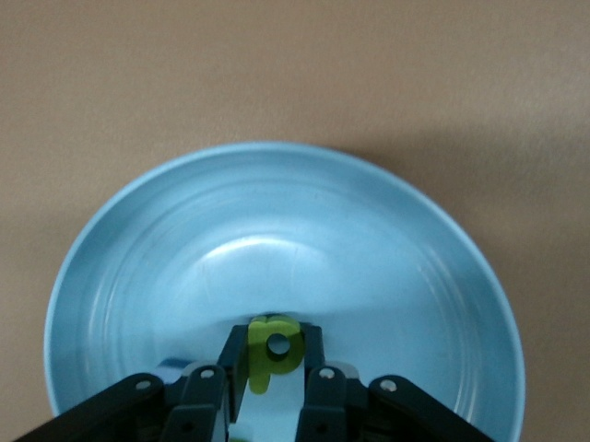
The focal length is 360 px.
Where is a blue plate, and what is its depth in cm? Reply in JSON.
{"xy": [232, 234], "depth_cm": 16.2}
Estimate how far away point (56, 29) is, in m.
0.16
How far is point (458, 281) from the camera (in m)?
0.14
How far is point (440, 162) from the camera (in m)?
0.15
